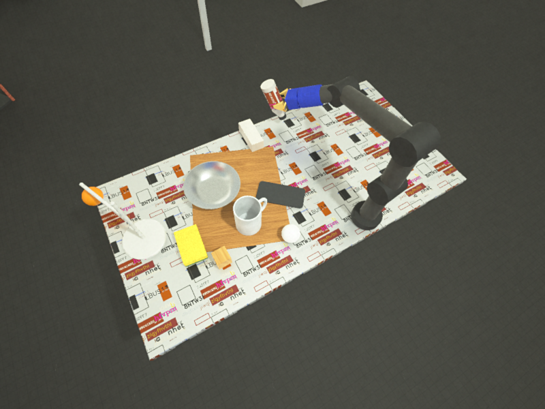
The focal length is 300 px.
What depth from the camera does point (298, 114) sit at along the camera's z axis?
119.6 centimetres

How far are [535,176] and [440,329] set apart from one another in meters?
1.217

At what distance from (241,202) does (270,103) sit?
0.396 metres

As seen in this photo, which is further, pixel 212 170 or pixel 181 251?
pixel 212 170

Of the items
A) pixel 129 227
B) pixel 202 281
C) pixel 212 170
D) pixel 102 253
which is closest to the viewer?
pixel 202 281

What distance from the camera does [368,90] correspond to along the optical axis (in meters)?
1.279

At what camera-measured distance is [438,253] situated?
157.8 cm

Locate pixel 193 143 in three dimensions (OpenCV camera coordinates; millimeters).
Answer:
(-495, -380, 1860)

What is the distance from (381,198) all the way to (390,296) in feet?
2.823

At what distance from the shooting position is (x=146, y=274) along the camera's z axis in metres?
0.870

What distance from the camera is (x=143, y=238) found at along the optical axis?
90.2 cm

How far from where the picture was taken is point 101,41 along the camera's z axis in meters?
2.288

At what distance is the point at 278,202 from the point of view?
99.0cm

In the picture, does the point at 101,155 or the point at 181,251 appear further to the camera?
the point at 101,155

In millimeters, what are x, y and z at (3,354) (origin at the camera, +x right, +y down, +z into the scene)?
(-1153, 642, 1279)

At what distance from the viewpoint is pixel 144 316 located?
2.676 feet

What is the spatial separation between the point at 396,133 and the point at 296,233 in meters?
0.389
